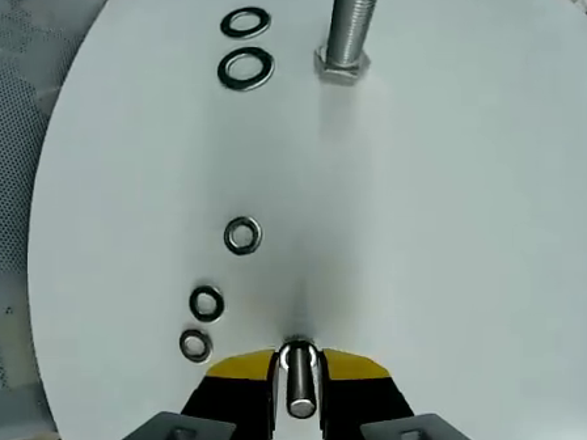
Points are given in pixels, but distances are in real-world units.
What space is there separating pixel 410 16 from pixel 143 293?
27.3 centimetres

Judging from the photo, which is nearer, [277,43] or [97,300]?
[97,300]

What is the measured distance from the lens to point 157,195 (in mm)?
143

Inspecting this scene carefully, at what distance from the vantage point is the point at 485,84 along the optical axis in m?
0.153

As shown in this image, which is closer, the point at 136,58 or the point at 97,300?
the point at 97,300

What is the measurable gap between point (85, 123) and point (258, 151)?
0.455 feet

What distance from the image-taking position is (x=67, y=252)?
5.49 inches

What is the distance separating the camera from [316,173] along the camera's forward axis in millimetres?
143

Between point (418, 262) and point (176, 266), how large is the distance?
5.08 inches

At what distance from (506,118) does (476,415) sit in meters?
0.210

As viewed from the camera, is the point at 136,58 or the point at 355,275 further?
the point at 136,58

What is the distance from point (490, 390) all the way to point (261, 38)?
0.283 metres

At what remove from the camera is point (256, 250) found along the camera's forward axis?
138mm

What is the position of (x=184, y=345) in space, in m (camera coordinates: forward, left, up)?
(0.130, 0.059, -0.067)

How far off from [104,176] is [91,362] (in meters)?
0.125

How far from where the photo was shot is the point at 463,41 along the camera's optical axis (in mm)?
160

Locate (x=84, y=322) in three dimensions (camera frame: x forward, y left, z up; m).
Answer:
(0.133, 0.136, -0.066)

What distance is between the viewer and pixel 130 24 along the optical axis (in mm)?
168

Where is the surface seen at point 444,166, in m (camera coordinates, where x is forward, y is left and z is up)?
(0.143, -0.088, 0.032)

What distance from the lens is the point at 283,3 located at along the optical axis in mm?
164

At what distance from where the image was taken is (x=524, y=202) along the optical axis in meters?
0.140
